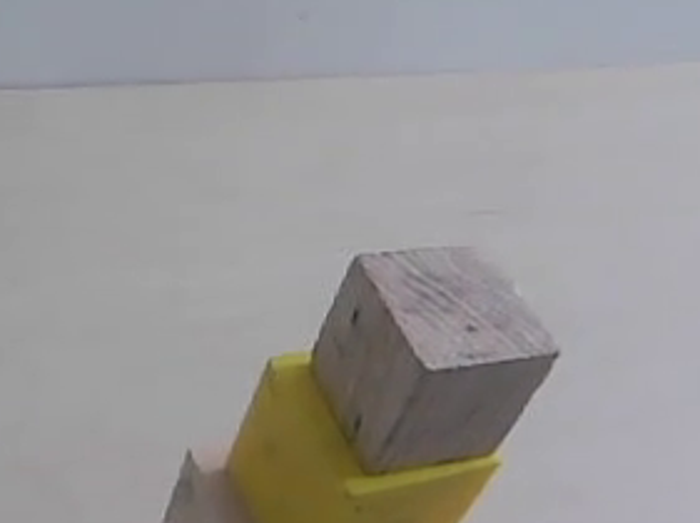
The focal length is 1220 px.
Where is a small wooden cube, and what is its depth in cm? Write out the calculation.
Pixel: (434, 354)
Endpoints: (315, 373), (548, 334)
Size in pixels = √((548 - 315)² + (373 - 334)²) = 236 px
True size ≈ 7.4 cm
Distance from the camera = focal length · true size / size in pixels = 1220 · 7.4 / 236 = 38.3 cm
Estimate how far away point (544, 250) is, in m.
0.732
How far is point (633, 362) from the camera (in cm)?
68.1
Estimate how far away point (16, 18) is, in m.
0.679
